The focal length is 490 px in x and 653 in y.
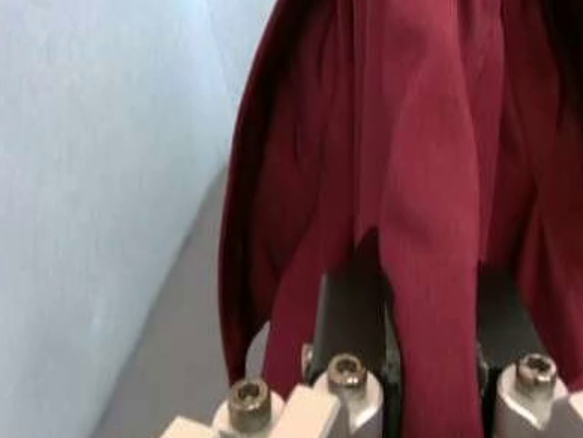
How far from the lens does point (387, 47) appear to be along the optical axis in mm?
121

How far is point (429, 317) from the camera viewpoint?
0.098 meters

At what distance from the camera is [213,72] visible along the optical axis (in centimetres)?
74.1

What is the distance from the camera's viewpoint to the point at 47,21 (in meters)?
0.499

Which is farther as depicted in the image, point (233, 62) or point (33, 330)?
point (233, 62)

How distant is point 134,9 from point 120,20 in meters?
0.023

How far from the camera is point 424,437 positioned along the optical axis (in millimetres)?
93

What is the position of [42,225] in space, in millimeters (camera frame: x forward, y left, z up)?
(511, 239, -6)

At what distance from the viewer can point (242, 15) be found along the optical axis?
691 millimetres

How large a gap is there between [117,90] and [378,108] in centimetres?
51.0

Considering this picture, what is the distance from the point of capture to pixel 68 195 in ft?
1.758

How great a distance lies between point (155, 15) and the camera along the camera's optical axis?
2.039ft

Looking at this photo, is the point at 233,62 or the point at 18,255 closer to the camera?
the point at 18,255

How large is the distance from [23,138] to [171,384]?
0.873 feet

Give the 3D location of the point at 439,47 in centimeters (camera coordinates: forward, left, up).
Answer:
(11.2, -3.5, 3.0)

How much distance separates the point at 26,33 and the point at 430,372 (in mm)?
488

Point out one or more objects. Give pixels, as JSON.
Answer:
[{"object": "garment", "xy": [430, 324]}]
